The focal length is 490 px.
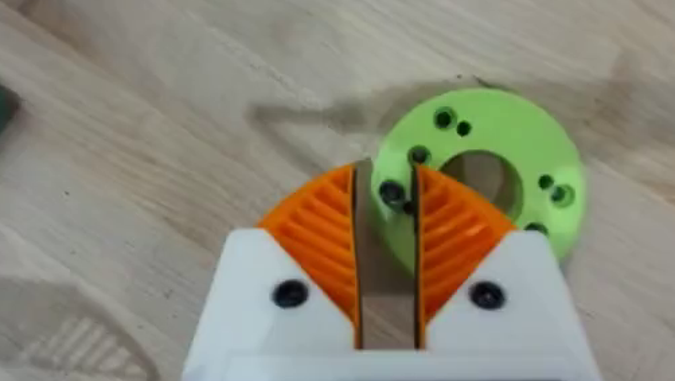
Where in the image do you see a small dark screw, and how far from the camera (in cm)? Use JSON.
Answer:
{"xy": [393, 193], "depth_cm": 20.8}

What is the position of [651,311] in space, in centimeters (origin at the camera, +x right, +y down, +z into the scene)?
(14.1, 5.5, 21.3)

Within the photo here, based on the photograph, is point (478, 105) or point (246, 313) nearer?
point (246, 313)

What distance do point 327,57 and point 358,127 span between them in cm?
3.6

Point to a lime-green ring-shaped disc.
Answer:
[491, 167]

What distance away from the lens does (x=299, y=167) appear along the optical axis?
0.232 m

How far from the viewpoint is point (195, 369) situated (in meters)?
0.118

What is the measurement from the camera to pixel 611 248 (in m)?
0.214

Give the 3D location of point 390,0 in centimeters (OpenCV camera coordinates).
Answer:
(2.5, -8.8, 22.2)

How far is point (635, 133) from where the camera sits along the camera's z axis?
0.209m

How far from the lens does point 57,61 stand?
24.6 centimetres

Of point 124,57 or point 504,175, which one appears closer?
point 504,175

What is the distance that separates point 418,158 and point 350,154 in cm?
3.5

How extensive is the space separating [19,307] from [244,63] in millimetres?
163

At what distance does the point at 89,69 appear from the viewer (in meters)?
0.244

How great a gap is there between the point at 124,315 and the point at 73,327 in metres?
0.027

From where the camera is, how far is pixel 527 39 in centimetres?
21.4

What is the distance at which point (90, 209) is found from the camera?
0.814 feet
